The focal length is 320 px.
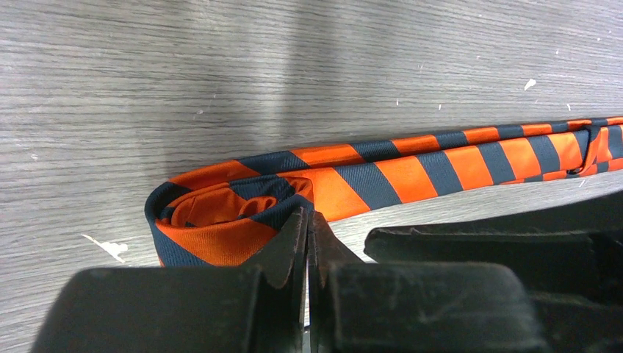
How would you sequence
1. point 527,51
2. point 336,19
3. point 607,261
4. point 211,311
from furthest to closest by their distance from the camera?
point 527,51 > point 336,19 > point 607,261 > point 211,311

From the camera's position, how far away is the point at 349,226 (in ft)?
0.696

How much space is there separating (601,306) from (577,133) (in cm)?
26.5

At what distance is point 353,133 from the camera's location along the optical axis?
0.586ft

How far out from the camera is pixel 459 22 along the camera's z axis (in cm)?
17.5

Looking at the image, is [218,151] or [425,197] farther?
[425,197]

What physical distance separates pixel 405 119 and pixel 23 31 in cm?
17.5

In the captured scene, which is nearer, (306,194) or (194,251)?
(194,251)

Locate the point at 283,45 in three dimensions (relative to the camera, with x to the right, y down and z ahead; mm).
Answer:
(-12, -59, 141)

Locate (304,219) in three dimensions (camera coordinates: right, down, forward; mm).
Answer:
(-3, 16, 128)

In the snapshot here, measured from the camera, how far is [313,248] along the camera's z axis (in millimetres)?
96

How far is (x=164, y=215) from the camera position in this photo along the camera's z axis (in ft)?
0.436

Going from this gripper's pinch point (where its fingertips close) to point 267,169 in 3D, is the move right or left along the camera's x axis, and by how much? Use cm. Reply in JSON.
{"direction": "left", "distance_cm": 2.0}

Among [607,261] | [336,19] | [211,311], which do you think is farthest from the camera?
[336,19]

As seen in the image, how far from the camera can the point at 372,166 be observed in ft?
0.596

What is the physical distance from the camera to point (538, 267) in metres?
0.092

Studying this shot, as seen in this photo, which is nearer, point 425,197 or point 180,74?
point 180,74

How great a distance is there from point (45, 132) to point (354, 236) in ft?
0.572

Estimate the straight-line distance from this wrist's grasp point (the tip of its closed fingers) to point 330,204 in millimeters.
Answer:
33

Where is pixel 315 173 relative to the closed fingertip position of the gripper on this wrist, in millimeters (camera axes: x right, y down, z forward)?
(5, -20, 19)

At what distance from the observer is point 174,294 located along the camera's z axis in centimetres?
3.2

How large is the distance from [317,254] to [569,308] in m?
0.060

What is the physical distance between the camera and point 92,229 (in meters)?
0.143

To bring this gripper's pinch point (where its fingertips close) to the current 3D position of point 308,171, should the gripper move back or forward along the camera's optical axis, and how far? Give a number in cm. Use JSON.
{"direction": "forward", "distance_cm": 1.8}

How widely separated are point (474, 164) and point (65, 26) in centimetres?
22.9

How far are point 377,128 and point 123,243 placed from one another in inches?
5.76

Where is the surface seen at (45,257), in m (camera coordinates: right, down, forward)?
(-0.118, 0.035, 0.139)
